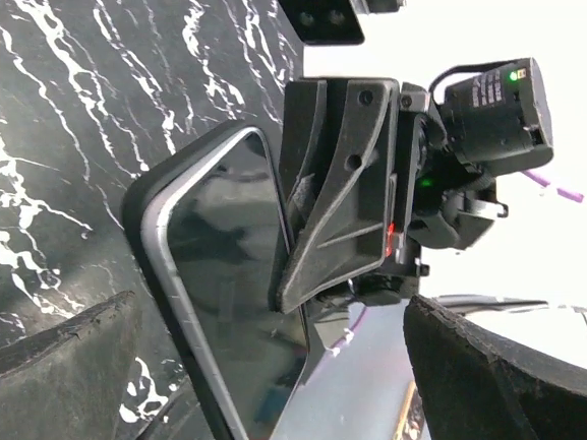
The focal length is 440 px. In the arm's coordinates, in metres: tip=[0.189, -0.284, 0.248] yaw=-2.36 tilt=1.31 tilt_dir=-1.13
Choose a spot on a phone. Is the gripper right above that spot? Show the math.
Phone: pixel (221, 293)
Going straight down, the gripper lands at: (214, 304)
Offset right in the picture: about 0.004 m
Offset up in the picture: about 0.005 m
Picture right, in the arm's axes = (cos(yaw), sin(yaw)) = (cos(-2.36), sin(-2.36)) = (-0.710, -0.704)
Picture up, in the arm's axes = (-sin(yaw), cos(yaw)) = (0.704, -0.710)
Move = offset right * picture right + offset up * picture up = 0.004 * (-0.710, -0.704) + 0.005 * (0.704, -0.710) = (0.001, -0.006) m
Target = tip + move = (0.189, -0.284) + (0.001, -0.006) = (0.190, -0.290) m
Length of the move = sqrt(0.001^2 + (-0.006)^2) = 0.006 m
Lined up (within 0.02 m)? 0.006 < 0.02, so yes
